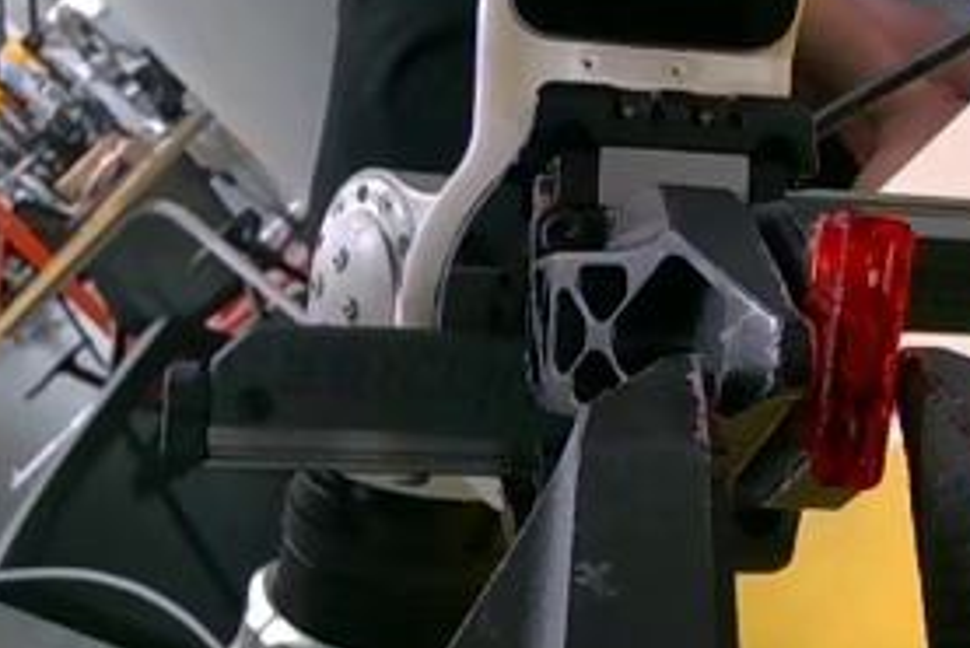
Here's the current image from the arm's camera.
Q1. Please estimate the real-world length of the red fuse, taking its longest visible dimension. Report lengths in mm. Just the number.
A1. 20

